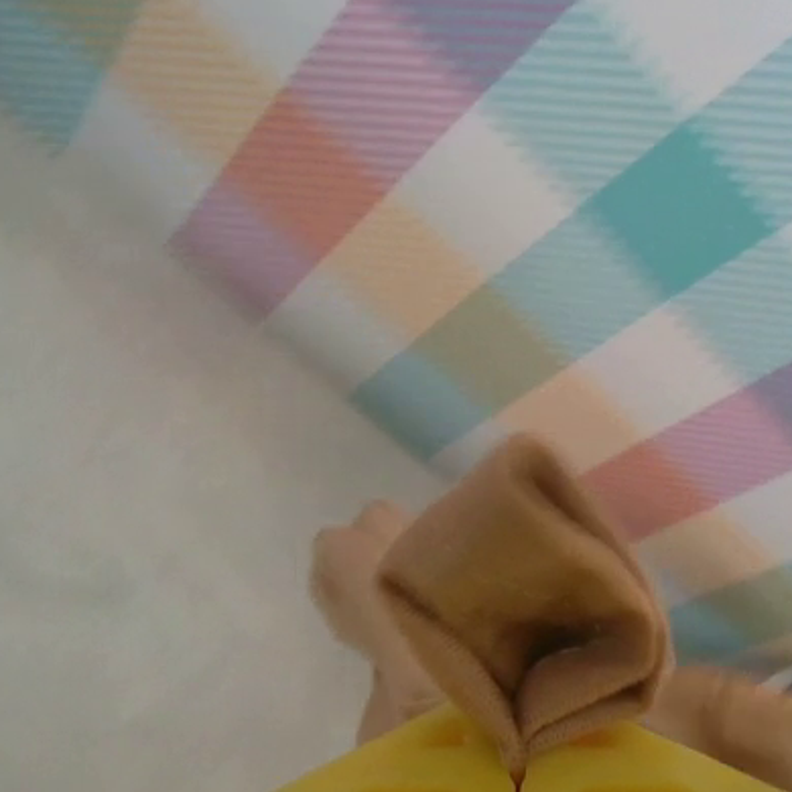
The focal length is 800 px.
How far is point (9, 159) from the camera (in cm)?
52.3
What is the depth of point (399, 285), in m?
0.571
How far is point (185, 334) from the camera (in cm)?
56.2
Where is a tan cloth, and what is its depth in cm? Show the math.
Location: (526, 606)
Edges: (442, 685), (621, 538)
Span in pixels = √((621 - 442)² + (685 - 538)²) = 232 px
Actual span ≈ 2.3 cm
Distance = focal length · actual span / span in pixels = 800 · 2.3 / 232 = 7.9 cm
